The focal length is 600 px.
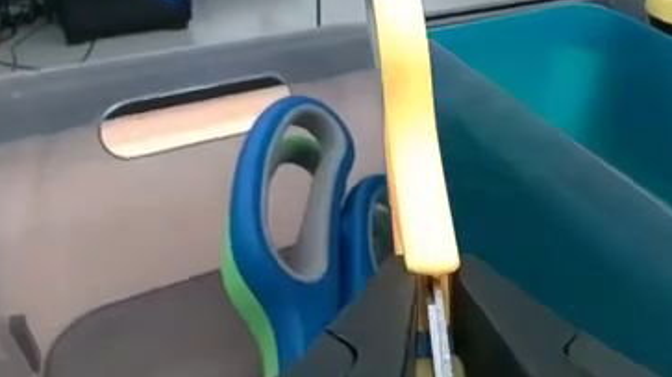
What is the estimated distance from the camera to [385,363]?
67 millimetres

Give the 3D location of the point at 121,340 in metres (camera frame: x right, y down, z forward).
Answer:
(-0.066, 0.047, 0.190)

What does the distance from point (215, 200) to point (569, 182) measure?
111 mm

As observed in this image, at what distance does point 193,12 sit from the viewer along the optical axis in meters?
2.428

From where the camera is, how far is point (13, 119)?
156 mm

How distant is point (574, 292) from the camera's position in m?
0.146

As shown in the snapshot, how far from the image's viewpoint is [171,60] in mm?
171

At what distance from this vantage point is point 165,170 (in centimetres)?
18.7

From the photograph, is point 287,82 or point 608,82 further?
point 608,82

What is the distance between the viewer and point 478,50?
0.795ft

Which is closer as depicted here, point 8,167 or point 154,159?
point 8,167

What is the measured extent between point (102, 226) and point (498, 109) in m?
0.122

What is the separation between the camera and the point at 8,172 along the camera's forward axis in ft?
0.527

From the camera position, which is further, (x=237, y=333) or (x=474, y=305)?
(x=237, y=333)

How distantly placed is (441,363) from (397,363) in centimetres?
2.8

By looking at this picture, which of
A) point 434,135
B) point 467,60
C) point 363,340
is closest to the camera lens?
point 363,340

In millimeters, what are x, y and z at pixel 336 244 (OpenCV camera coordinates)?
(0, 14, 147)

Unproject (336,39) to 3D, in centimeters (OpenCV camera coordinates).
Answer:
(0.0, -4.7, 18.9)

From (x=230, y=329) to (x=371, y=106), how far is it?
0.084 m

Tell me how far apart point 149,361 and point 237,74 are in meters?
0.090

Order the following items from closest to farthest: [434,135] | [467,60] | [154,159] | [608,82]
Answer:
1. [434,135]
2. [154,159]
3. [467,60]
4. [608,82]

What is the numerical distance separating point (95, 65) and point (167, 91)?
2.0 centimetres

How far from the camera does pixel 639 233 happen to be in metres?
0.130
